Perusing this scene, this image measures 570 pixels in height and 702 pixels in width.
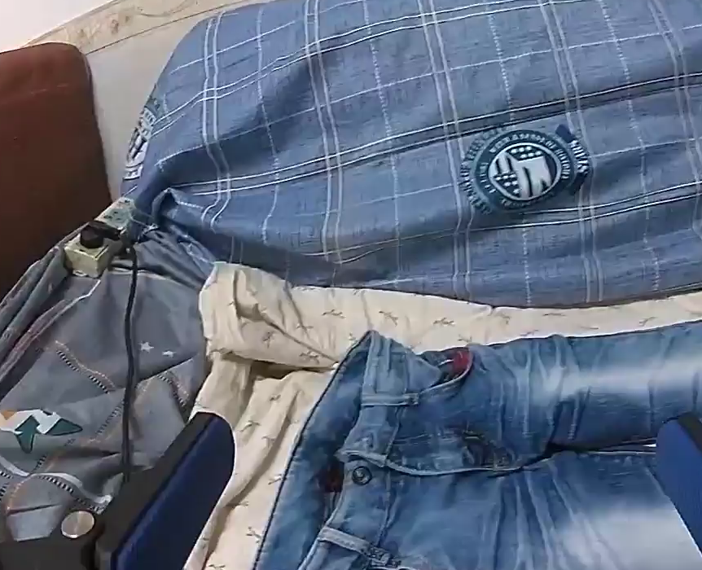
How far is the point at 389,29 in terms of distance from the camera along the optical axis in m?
0.595

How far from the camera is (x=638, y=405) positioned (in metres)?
0.354

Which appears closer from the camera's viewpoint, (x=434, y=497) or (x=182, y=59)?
(x=434, y=497)

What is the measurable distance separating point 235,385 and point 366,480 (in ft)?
0.654

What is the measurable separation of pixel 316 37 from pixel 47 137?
1.978 ft

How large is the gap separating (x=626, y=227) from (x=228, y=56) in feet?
1.933

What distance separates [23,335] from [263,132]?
1.291 ft

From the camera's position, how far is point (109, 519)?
77 mm

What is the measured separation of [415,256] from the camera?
1.983 ft

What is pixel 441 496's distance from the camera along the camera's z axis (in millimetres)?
361

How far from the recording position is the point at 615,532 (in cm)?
29.2

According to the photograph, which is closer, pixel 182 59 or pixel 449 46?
pixel 449 46

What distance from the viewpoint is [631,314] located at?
1.709 ft

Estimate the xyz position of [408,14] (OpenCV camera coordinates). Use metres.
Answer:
(0.064, -0.358, 0.591)

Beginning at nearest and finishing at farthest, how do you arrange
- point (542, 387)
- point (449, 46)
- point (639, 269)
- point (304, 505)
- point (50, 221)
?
point (304, 505)
point (542, 387)
point (639, 269)
point (449, 46)
point (50, 221)

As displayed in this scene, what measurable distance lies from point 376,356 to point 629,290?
1.011 ft

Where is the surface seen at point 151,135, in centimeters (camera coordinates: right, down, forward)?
(-30.5, -21.6, 68.2)

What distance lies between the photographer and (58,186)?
88.1 cm

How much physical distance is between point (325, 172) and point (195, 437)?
1.859 feet

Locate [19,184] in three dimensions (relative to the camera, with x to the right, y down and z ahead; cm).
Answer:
(-62.7, -17.6, 76.9)

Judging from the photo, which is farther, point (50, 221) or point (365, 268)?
point (50, 221)

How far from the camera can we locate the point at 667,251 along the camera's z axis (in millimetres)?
514

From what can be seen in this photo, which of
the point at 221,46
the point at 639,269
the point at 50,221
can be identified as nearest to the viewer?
the point at 639,269
